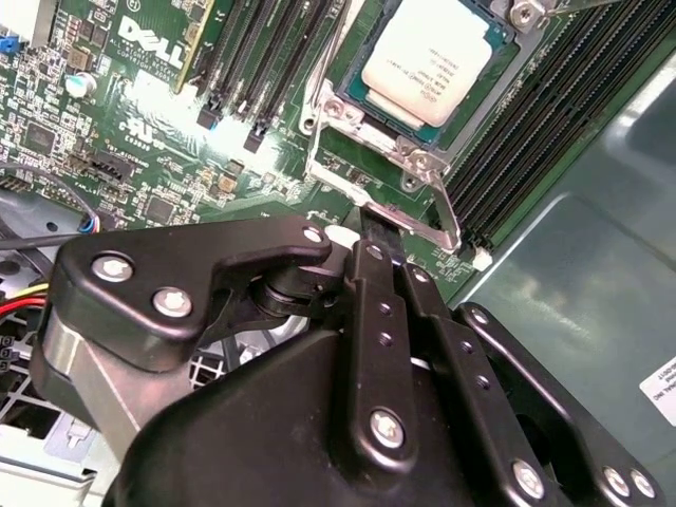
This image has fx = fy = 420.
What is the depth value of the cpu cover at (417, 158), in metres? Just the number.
0.192
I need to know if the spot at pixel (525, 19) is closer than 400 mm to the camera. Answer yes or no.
yes
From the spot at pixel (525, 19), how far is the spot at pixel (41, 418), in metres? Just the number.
0.267
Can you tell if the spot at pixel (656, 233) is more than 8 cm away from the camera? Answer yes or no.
yes
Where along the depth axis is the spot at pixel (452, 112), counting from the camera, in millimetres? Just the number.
183
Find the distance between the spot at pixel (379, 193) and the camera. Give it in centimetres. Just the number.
20.7
